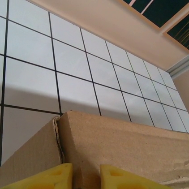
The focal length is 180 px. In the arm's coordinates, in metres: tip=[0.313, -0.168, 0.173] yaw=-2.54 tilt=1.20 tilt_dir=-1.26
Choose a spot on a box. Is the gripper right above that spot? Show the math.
Box: pixel (142, 143)
Where the gripper would land: (85, 172)
Offset right in the picture ≈ 0.052 m
Offset up in the picture ≈ 0.030 m
Picture right, in the arm's axes = (cos(yaw), sin(yaw)) = (cos(-2.54), sin(-2.54)) = (-0.824, -0.566)
Picture up, in the arm's axes = (-sin(yaw), cos(yaw)) = (0.566, -0.824)
Move = offset right · picture right + offset up · picture up = 0.052 · (-0.824, -0.566) + 0.030 · (0.566, -0.824) = (-0.026, -0.054) m
Goal = tip + move = (0.313, -0.168) + (-0.026, -0.054) = (0.287, -0.222) m
Length of the move = √((-0.026)² + (-0.054)²) = 0.060 m
Lined up (within 0.02 m)? 0.060 ≥ 0.02, so no
